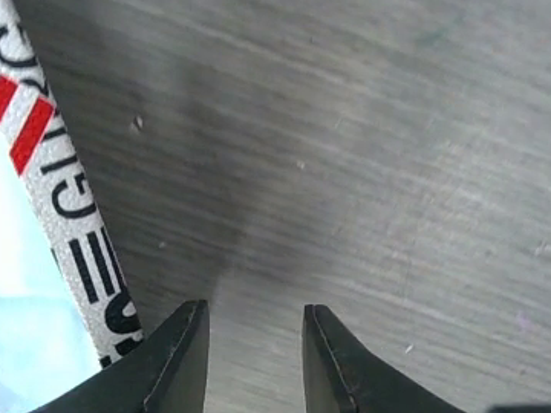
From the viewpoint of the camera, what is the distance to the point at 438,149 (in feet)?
0.531

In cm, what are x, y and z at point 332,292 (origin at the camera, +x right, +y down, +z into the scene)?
(1.7, 2.5, 17.5)

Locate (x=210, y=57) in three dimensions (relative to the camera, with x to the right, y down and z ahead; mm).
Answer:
(-17, -38, 155)

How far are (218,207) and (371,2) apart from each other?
0.066m

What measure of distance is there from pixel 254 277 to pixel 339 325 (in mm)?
54

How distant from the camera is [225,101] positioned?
6.24 inches

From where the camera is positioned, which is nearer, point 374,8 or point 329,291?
point 374,8

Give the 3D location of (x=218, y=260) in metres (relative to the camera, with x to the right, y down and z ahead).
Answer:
(-0.017, 0.016, 0.173)

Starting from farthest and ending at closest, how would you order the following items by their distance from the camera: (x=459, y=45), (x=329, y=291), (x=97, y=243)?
1. (x=329, y=291)
2. (x=459, y=45)
3. (x=97, y=243)

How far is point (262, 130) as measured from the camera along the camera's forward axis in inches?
6.33

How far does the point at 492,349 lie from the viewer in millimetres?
181

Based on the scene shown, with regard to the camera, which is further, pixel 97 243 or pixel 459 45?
pixel 459 45

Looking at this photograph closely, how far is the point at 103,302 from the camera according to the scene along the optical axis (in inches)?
5.27

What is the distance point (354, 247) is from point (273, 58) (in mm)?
56

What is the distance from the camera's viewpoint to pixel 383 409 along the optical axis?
0.263 ft

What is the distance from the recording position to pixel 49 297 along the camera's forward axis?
14.0 centimetres

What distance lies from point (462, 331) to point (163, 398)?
118 mm

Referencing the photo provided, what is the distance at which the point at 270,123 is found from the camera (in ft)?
0.525

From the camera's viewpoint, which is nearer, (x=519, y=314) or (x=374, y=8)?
(x=374, y=8)

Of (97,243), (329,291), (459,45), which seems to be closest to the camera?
(97,243)

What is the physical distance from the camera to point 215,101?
0.520 ft

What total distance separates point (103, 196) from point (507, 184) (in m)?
0.111

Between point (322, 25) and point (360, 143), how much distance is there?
0.032 metres
